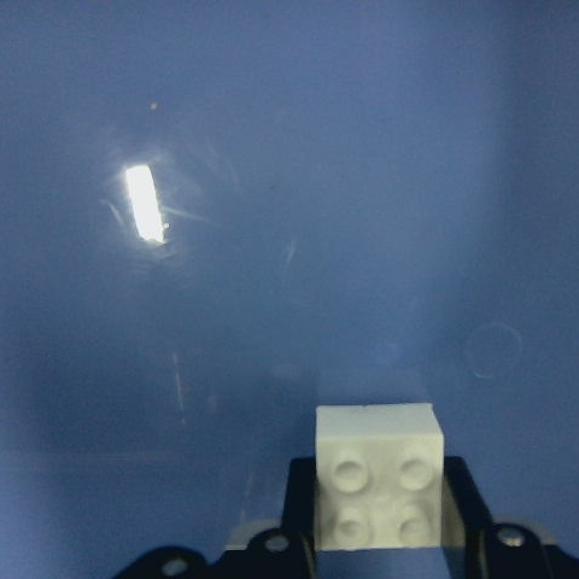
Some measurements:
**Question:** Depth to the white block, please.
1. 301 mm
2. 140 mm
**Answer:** 2

